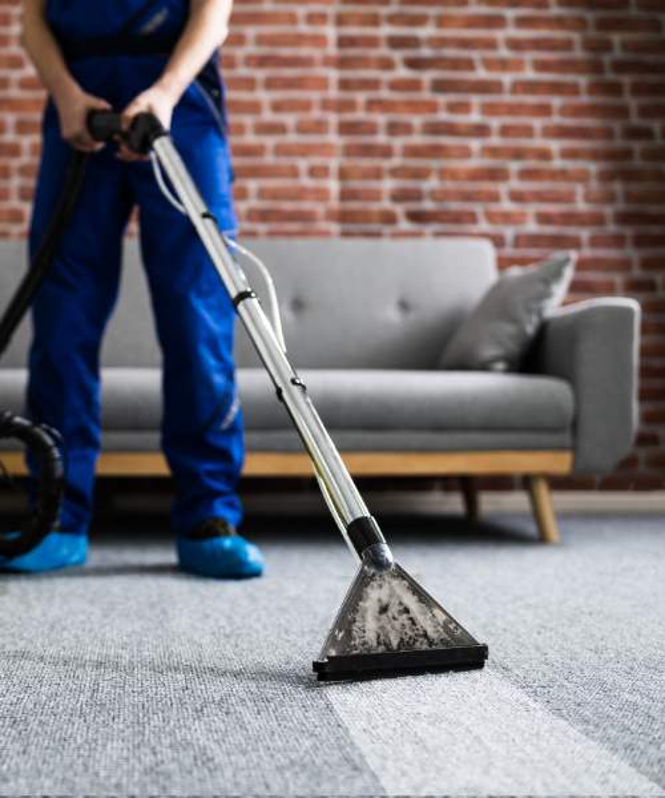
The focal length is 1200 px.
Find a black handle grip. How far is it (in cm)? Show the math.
Pixel: (132, 136)
Endpoints: (88, 123), (165, 134)
Size in pixels = sqrt((165 - 88)**2 + (134 - 123)**2) = 78 px
True size ~ 15.3 cm
Depth = focal length * true size / size in pixels = 1200 * 15.3 / 78 = 235.4 cm
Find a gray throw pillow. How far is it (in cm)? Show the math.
Pixel: (510, 317)
Endpoints: (455, 370), (573, 253)
Size in pixels = sqrt((573 - 455)**2 + (370 - 253)**2) = 166 px
True size ~ 46.0 cm
Depth = focal length * true size / size in pixels = 1200 * 46.0 / 166 = 332.5 cm
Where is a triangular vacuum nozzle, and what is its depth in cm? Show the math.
Pixel: (393, 628)
Endpoints: (337, 617), (486, 647)
Size in pixels = sqrt((486 - 337)**2 + (647 - 617)**2) = 152 px
True size ~ 22.5 cm
Depth = focal length * true size / size in pixels = 1200 * 22.5 / 152 = 177.6 cm
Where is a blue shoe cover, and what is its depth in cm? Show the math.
Pixel: (220, 556)
Endpoints: (178, 552), (262, 561)
Size in pixels = sqrt((262 - 178)**2 + (561 - 552)**2) = 84 px
True size ~ 17.3 cm
Depth = focal length * true size / size in pixels = 1200 * 17.3 / 84 = 247.1 cm
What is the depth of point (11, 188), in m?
4.097
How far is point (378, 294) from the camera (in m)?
3.799
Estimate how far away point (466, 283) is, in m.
3.821
